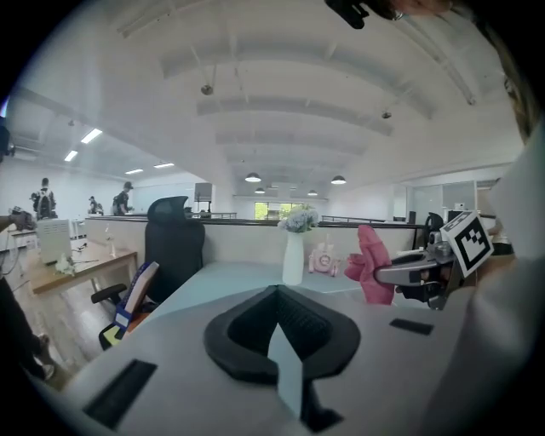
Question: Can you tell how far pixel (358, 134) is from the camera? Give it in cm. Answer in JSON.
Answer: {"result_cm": 300.7}

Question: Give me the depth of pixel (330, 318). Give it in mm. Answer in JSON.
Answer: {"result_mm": 55}

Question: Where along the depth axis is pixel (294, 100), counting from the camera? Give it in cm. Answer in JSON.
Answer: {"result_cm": 238.8}

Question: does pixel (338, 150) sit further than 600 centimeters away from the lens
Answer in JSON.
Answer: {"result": false}

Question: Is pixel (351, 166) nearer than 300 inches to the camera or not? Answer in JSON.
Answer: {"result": true}

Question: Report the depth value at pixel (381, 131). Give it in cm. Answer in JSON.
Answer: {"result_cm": 260.6}

